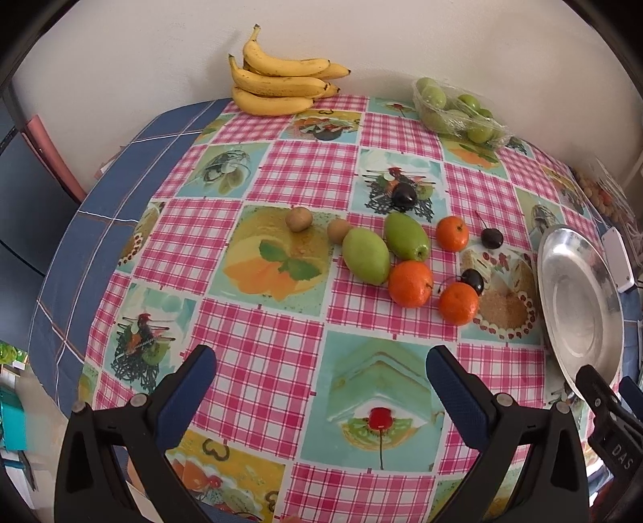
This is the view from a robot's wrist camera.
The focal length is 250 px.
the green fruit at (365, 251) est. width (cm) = 4.7
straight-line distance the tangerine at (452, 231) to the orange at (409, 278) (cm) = 7.7
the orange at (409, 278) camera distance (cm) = 19.0
